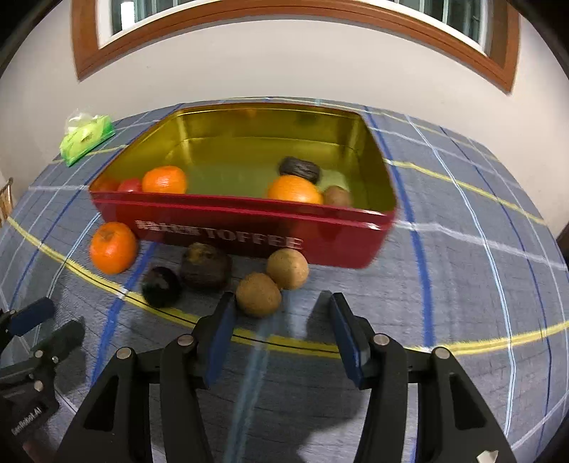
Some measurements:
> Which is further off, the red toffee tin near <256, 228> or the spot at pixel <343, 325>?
I'd go with the red toffee tin near <256, 228>.
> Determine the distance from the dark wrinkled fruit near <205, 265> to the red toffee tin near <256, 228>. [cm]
I'd say 3.7cm.
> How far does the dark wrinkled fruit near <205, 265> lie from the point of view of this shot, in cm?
Close to 12.1cm.
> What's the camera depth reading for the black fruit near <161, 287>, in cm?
11.2cm or so.
